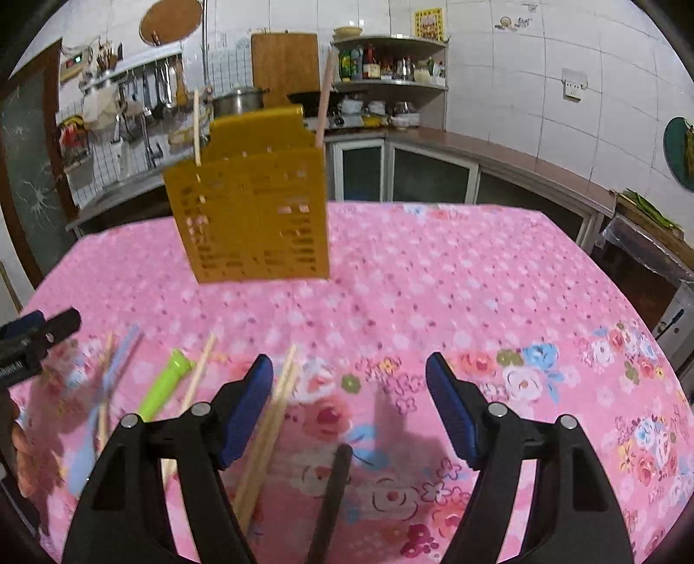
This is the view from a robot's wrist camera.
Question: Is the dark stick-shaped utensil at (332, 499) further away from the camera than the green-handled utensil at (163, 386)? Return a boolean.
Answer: false

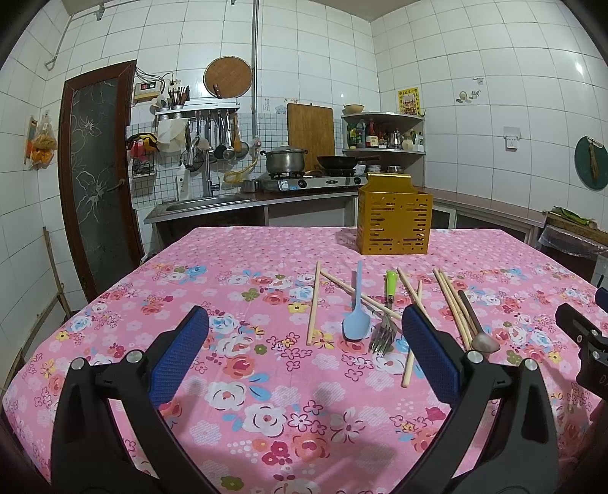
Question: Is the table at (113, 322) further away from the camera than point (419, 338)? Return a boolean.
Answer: true

